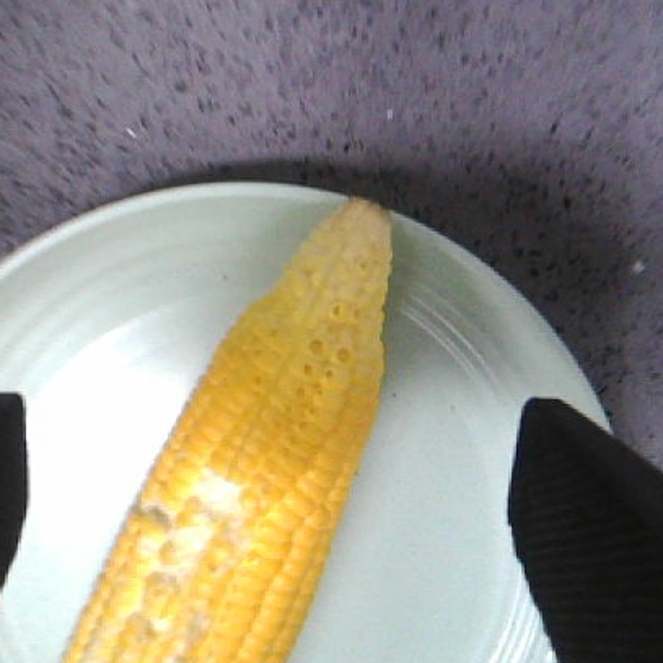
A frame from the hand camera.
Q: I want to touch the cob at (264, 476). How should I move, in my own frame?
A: 0.1 cm to the left, then 2.8 cm down, then 3.6 cm forward
